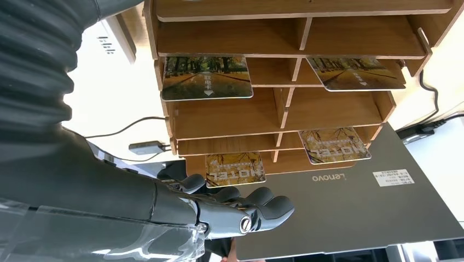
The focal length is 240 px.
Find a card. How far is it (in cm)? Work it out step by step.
Position in the image: (234, 169)
Edge pixels: (206, 171), (262, 165)
Size in pixels = √((262 − 206)² + (171 − 165)²) = 56 px
Physical size ≈ 5.2 cm
Depth = focal length × physical size ÷ size in pixels = 240 × 5.2 ÷ 56 = 22.3 cm
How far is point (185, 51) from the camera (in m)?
0.15
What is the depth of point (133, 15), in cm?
21.0
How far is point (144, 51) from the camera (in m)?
0.26
